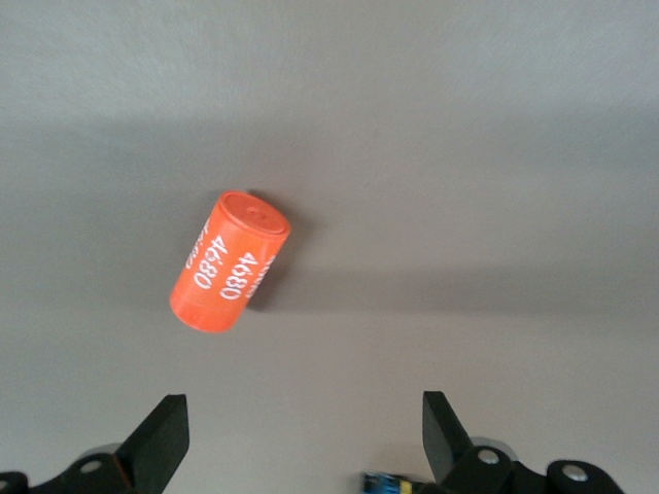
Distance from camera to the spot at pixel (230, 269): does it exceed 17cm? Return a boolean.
true
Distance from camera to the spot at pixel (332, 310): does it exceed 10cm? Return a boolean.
true
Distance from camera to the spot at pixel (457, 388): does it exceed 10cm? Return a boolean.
true
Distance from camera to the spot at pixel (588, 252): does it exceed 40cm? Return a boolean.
false
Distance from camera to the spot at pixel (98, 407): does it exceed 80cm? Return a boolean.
false
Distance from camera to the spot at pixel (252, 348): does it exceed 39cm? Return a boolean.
false
